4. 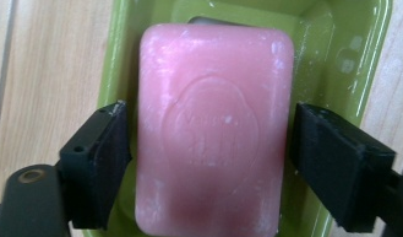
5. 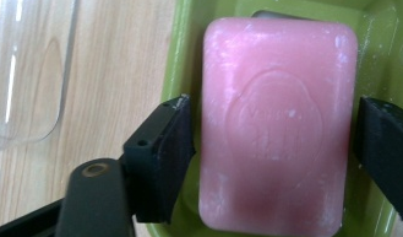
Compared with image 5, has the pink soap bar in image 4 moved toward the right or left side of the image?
Left.
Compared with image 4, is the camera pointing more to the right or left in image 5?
Left.
